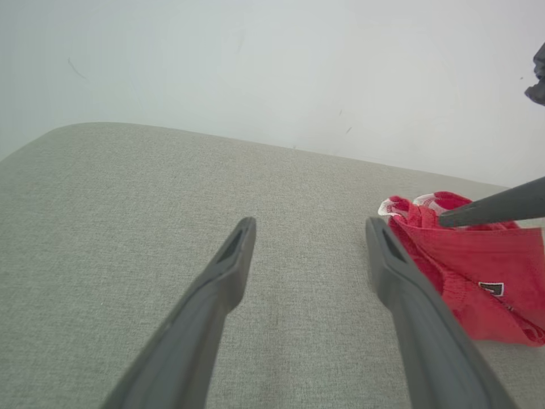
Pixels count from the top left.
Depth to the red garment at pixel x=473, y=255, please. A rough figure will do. Approximately 7 in.
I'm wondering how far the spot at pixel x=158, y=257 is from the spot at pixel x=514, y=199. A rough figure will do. Approximately 10 in.
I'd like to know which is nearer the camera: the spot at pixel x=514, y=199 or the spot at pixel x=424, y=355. The spot at pixel x=424, y=355.
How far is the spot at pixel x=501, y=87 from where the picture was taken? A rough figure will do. Approximately 22 in.
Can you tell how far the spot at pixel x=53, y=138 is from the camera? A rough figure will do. Approximately 16 in.
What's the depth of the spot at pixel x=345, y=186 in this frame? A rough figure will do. Approximately 15 in.
